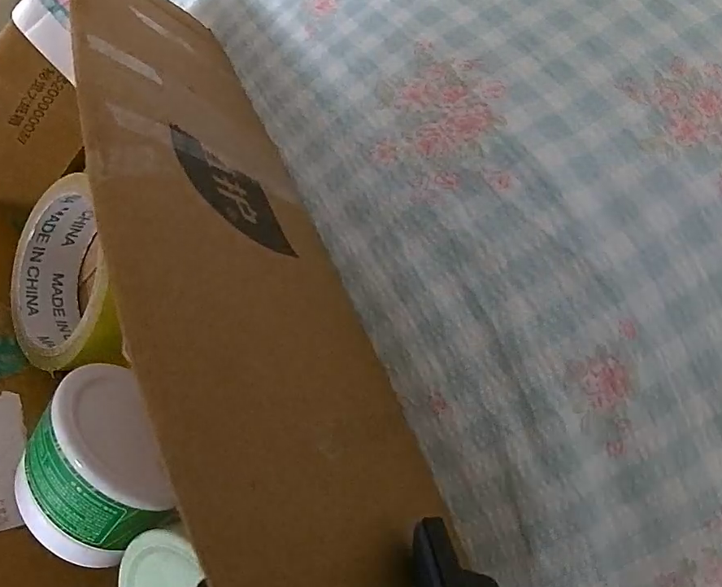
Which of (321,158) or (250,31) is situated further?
(250,31)

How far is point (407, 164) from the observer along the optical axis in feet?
0.907

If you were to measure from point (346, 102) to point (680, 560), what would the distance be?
0.314 meters

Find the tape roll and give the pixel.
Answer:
(57, 278)

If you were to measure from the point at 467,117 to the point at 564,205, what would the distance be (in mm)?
74

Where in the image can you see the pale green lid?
[158, 579]

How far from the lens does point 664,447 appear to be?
19.4cm

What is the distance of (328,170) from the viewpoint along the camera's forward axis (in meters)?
0.299

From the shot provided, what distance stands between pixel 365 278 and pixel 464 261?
0.184 feet

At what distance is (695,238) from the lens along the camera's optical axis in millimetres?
206

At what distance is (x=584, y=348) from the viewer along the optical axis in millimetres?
220

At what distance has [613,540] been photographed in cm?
19.4

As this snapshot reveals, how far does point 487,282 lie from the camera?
245 mm

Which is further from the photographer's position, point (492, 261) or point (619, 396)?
point (492, 261)

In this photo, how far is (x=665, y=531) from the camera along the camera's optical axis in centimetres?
18.5

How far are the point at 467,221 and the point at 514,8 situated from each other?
15.0 centimetres

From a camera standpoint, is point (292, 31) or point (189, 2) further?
point (189, 2)

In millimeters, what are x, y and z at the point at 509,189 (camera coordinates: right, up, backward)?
(76, 56, -249)

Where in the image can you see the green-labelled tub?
(81, 473)

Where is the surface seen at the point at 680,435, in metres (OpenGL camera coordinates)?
(0.149, -0.057, -0.192)
